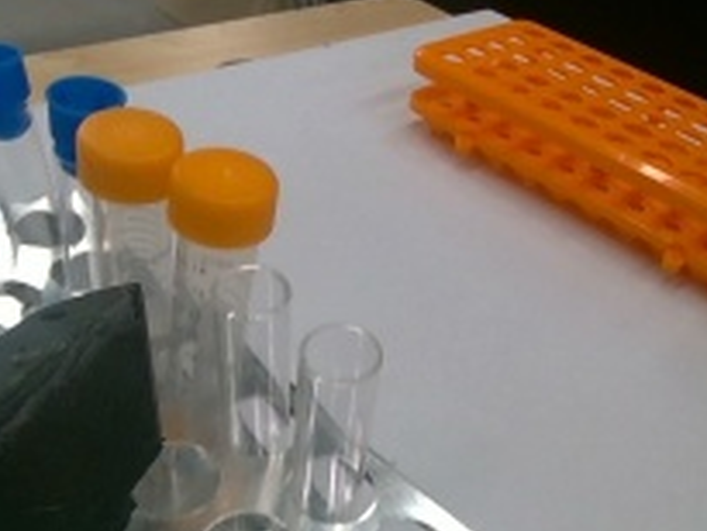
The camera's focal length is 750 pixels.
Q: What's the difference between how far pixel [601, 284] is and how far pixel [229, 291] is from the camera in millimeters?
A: 199
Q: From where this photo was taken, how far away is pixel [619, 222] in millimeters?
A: 380
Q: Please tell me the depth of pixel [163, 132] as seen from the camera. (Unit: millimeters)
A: 162
